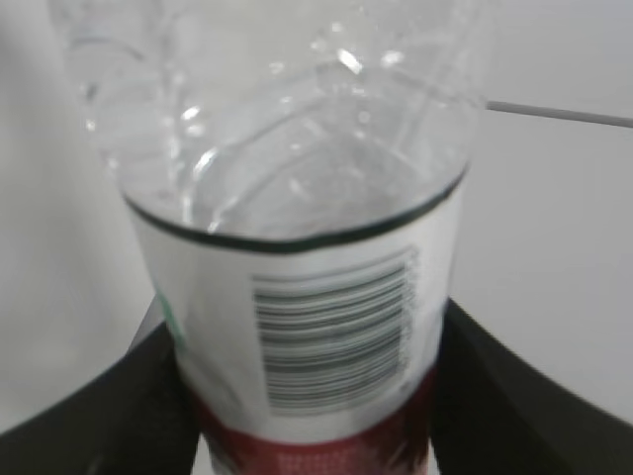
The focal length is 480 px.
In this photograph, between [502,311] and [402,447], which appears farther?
[502,311]

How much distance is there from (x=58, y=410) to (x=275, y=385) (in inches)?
1.30

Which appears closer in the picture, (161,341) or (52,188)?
(161,341)

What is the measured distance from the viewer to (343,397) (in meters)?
0.069

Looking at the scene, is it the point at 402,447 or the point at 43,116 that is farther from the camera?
the point at 43,116

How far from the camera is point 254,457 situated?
0.244 ft

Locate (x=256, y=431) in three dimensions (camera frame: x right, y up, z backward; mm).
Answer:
(-9, -31, -71)

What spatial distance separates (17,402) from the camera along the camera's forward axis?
0.190m

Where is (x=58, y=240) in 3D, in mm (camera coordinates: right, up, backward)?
(-105, -8, -197)

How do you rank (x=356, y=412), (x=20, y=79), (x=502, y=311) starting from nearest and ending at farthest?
(x=356, y=412) → (x=20, y=79) → (x=502, y=311)

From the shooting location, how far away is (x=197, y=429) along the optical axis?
0.098 meters

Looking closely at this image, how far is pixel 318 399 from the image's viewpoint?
6.8 cm

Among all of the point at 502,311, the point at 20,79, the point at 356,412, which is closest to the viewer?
the point at 356,412

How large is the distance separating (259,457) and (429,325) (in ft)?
0.147

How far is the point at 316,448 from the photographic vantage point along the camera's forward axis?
0.237ft

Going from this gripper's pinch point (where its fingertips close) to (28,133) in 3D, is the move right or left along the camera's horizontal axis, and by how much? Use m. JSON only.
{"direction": "left", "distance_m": 0.107}

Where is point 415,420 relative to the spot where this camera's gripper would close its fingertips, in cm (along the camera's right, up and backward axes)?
(1.9, -1.1, 3.1)

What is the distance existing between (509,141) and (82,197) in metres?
0.235

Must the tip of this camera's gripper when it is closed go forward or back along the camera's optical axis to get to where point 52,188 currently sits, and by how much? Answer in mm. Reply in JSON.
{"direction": "forward", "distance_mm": 70}

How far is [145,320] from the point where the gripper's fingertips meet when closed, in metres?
0.164

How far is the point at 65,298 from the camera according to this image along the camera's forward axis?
205mm

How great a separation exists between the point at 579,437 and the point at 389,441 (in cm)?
3.0

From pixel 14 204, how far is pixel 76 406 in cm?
13.2

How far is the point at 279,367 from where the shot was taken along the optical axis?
2.51 inches

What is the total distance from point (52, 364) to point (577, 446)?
0.672ft

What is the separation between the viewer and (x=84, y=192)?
20.6 centimetres

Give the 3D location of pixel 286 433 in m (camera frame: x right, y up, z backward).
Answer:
(-0.005, -0.031, -0.070)
